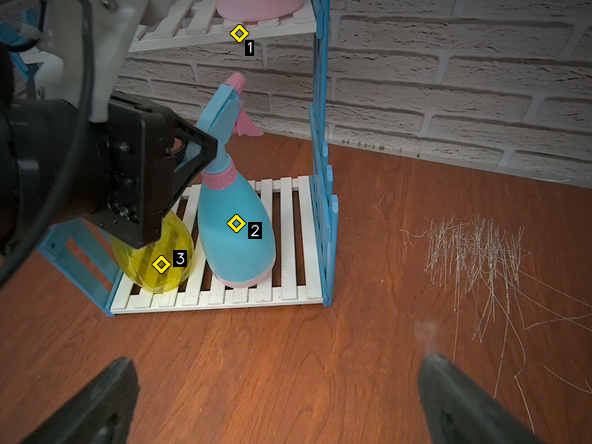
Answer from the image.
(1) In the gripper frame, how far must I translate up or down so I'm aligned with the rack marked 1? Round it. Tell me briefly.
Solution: 4 inches up in the tool frame.
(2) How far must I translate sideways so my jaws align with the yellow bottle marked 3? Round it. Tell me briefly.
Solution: Maybe 6 inches to the left.
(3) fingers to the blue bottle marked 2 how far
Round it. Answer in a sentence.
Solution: Distance is 8 inches.
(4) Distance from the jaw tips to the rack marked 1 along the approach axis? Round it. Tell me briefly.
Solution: Around 10 inches forward.
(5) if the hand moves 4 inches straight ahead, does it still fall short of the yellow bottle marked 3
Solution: Yes.
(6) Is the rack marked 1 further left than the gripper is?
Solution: Yes.
